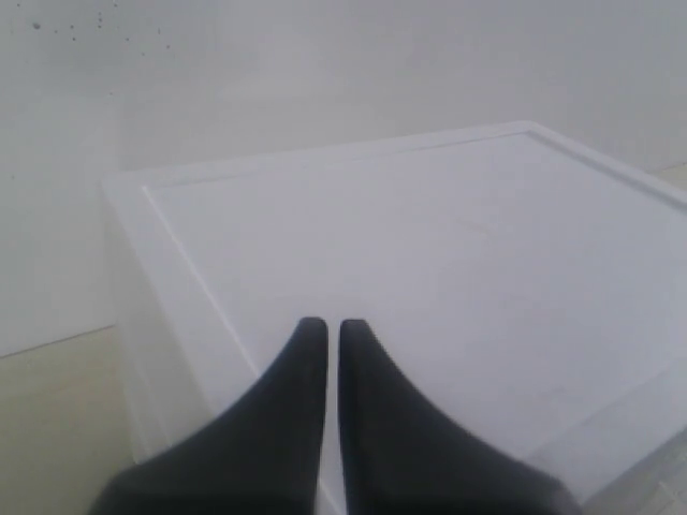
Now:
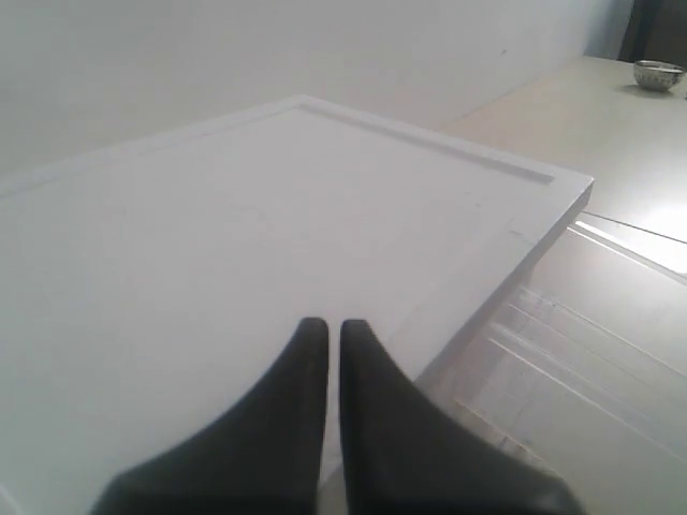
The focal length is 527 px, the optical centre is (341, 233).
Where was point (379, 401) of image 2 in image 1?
on the gripper
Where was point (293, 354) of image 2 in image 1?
on the gripper
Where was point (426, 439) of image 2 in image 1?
on the gripper
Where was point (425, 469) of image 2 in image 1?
on the gripper
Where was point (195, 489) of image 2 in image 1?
on the gripper
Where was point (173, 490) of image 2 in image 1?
on the gripper
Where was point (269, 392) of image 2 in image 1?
on the gripper
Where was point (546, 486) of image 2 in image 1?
on the gripper
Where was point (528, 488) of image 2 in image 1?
on the gripper
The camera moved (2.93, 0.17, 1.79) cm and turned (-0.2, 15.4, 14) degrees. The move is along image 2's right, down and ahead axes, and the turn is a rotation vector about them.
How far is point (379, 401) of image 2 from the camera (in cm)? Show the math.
Same point in image 1: it moves with the camera, so can't triangulate
Depth by eye ≈ 8.0 cm
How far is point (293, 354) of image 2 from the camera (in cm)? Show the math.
Same point in image 1: it moves with the camera, so can't triangulate
Depth by eye ≈ 9.6 cm
